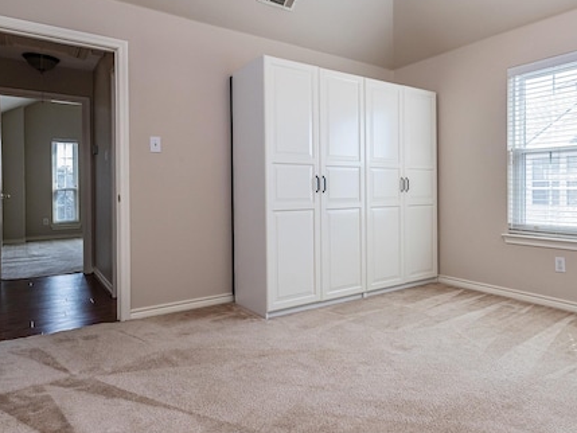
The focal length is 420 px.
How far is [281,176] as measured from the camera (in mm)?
3199

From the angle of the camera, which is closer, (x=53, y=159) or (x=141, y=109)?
(x=141, y=109)

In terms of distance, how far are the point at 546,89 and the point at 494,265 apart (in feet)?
5.20

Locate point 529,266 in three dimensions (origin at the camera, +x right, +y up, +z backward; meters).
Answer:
(2.04, -0.43, -3.34)

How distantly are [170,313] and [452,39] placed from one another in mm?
3469

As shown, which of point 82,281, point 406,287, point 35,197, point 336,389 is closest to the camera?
point 336,389

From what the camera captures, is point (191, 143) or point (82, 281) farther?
point (82, 281)

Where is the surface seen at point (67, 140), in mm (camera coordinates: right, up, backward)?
(-4371, 1551, -8954)

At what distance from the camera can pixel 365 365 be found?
7.57 ft

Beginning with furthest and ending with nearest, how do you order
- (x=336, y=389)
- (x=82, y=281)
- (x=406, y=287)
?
(x=82, y=281)
(x=406, y=287)
(x=336, y=389)

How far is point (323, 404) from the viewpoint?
1914 mm

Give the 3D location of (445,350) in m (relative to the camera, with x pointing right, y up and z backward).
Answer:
(0.95, -0.80, -2.45)

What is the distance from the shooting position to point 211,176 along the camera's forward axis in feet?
11.8

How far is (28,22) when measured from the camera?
2899 millimetres

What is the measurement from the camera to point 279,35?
3744 millimetres

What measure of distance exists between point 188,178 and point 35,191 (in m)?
6.65

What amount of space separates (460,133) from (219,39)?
2372 mm

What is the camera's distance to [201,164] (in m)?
3.54

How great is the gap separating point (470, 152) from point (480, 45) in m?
0.99

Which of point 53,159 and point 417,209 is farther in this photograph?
point 53,159

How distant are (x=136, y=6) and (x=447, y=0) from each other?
8.25ft

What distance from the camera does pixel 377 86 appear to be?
12.0 feet

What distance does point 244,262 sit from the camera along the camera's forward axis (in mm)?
3519
